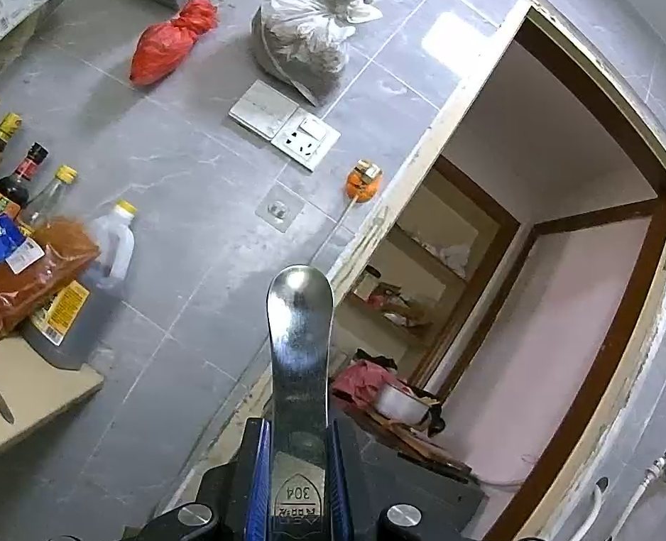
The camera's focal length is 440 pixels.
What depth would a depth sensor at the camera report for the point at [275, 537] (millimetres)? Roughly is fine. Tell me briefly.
Close to 85 mm.
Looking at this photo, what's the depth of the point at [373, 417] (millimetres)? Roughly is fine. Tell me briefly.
Maybe 1416 mm.
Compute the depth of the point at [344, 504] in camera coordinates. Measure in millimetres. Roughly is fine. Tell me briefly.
That's 79 mm.
